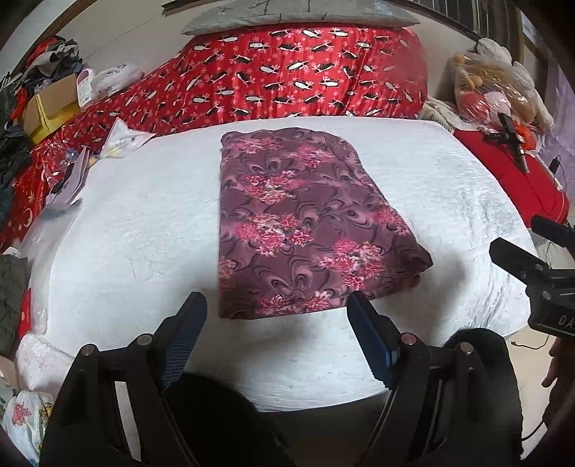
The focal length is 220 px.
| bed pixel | (144, 230) |
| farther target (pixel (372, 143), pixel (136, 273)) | Pixel (372, 143). |
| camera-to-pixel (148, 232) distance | 28.4 cm. |
